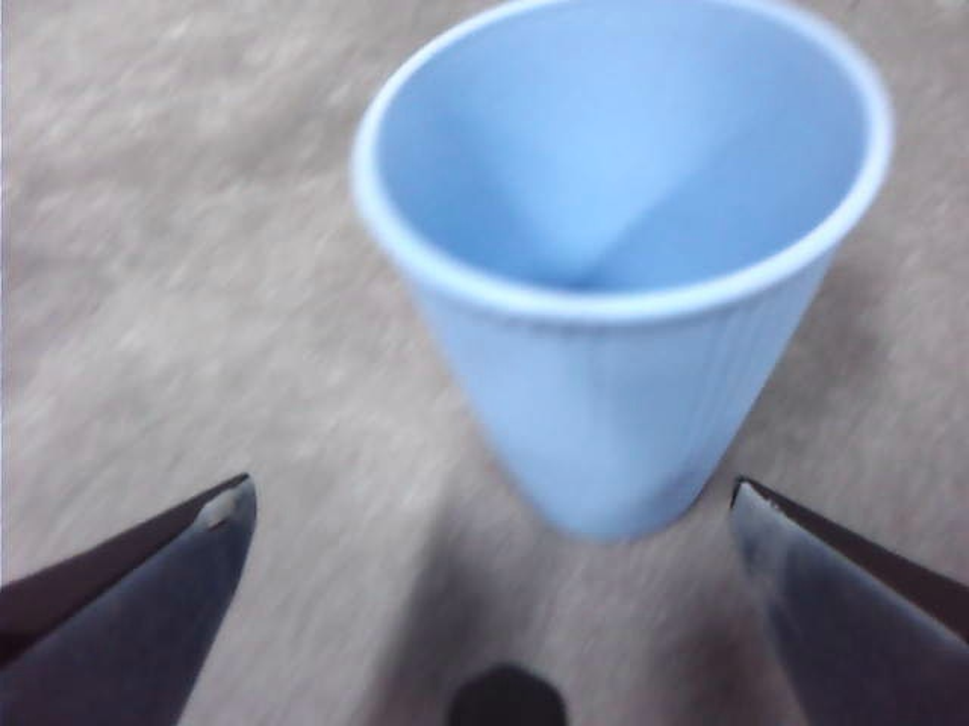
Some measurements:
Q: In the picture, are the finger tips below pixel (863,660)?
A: no
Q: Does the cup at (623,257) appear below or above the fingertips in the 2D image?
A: above
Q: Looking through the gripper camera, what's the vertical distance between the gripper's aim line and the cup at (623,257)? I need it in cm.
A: 3.4 cm up
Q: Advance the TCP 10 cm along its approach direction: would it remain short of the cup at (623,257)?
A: no
